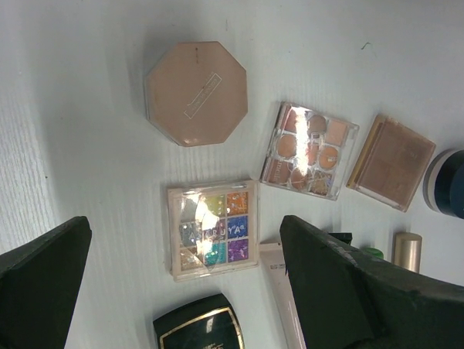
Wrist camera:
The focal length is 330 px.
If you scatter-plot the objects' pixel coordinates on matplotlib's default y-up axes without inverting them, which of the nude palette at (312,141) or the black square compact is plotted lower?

The nude palette

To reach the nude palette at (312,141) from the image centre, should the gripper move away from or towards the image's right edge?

Towards

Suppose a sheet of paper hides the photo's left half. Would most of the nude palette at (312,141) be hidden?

No

